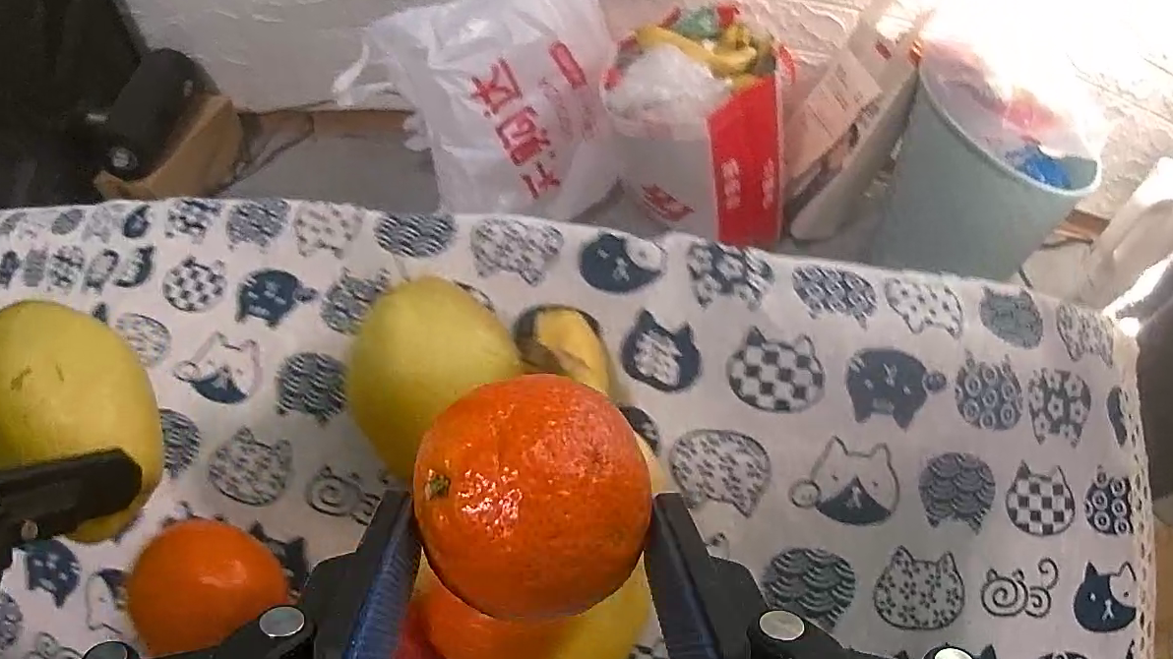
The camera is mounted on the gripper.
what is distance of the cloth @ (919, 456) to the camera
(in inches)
8.9 inches
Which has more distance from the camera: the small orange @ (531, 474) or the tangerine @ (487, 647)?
the tangerine
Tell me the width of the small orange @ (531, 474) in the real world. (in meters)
0.042 meters
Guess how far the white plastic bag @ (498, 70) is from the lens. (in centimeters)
61.8 centimeters
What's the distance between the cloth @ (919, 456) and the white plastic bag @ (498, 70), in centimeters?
57.3 centimeters
